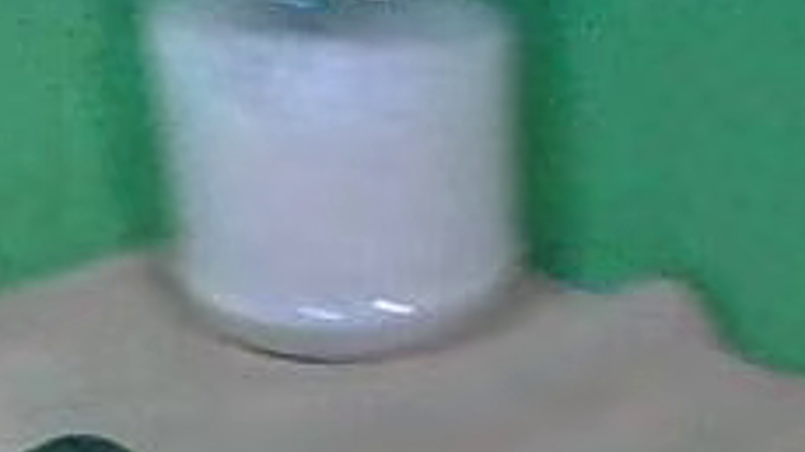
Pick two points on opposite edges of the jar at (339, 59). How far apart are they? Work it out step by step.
Actual size ≈ 10.3 cm
Opposite edges: (149, 66), (513, 54)
Apparent size = √((513 − 149)² + (66 − 54)²) = 364 px
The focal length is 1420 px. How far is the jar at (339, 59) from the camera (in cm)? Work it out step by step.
Depth = focal length × actual size ÷ apparent size = 1420 × 10.3 ÷ 364 = 40.2 cm
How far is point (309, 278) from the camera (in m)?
0.405
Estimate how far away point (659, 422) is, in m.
0.385
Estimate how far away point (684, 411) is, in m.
0.390
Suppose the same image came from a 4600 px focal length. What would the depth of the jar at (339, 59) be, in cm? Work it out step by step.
Depth = focal length × actual size ÷ apparent size = 4600 × 10.3 ÷ 364 = 130.2 cm
